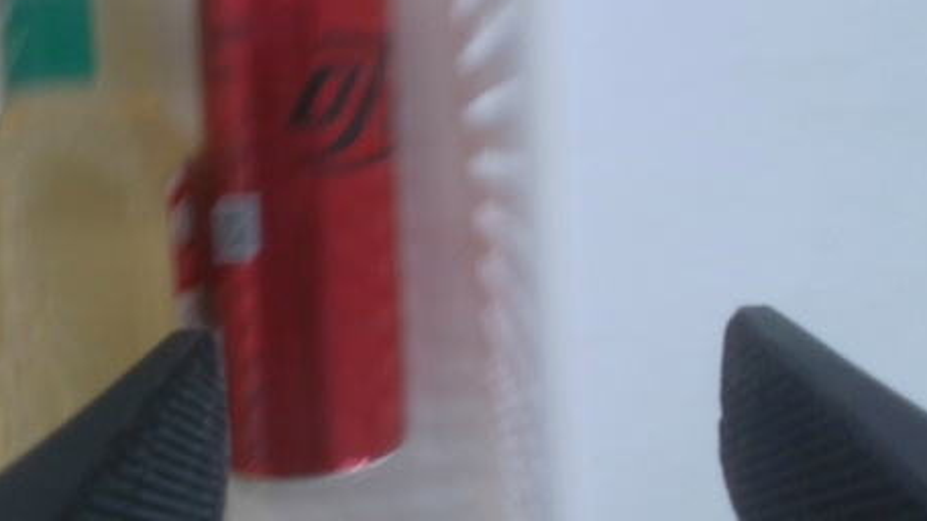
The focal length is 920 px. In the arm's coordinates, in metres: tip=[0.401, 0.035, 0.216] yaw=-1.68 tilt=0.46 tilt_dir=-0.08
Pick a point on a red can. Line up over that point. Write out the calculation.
Red can: at (304, 206)
Spot straight below the gripper: (483, 284)
Offset right in the image ≈ -0.044 m
Offset up in the image ≈ 0.026 m
Image right, in the arm's axes = (cos(yaw), sin(yaw)) = (cos(-1.68), sin(-1.68)) = (-0.109, -0.994)
Image up, in the arm's axes = (-sin(yaw), cos(yaw)) = (0.994, -0.109)
Move = offset right · image right + offset up · image up = -0.044 · (-0.109, -0.994) + 0.026 · (0.994, -0.109) = (0.031, 0.041) m
New position = tip + move = (0.401, 0.035) + (0.031, 0.041) = (0.432, 0.076) m
Length of the move = √(0.031² + 0.041²) = 0.051 m
Lined up before moving (within 0.02 m)? 0.051 ≥ 0.02, so no
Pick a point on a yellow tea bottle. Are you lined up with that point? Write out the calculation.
Yellow tea bottle: at (56, 226)
Spot straight below the gripper: (483, 284)
Offset right in the image ≈ -0.103 m
Offset up in the image ≈ 0.025 m
Image right, in the arm's axes = (cos(yaw), sin(yaw)) = (cos(-1.68), sin(-1.68)) = (-0.109, -0.994)
Image up, in the arm's axes = (-sin(yaw), cos(yaw)) = (0.994, -0.109)
Move = offset right · image right + offset up · image up = -0.103 · (-0.109, -0.994) + 0.025 · (0.994, -0.109) = (0.036, 0.100) m
New position = tip + move = (0.401, 0.035) + (0.036, 0.100) = (0.437, 0.135) m
Length of the move = √(0.036² + 0.100²) = 0.106 m
Lined up (within 0.02 m)? 0.106 ≥ 0.02, so no
